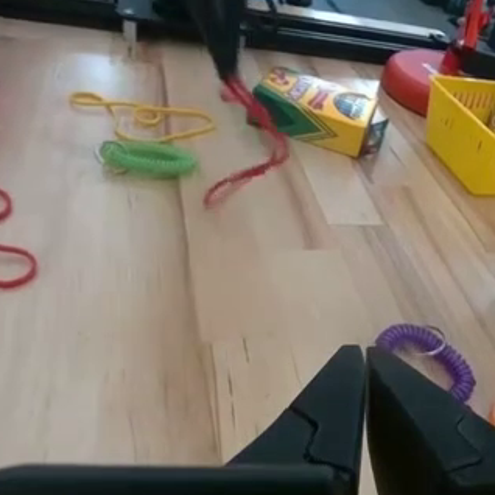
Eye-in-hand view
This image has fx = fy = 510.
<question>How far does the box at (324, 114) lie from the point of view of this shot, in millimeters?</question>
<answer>400 mm.</answer>
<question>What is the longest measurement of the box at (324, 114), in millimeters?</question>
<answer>113 mm.</answer>
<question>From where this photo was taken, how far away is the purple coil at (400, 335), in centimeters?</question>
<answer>27 cm.</answer>
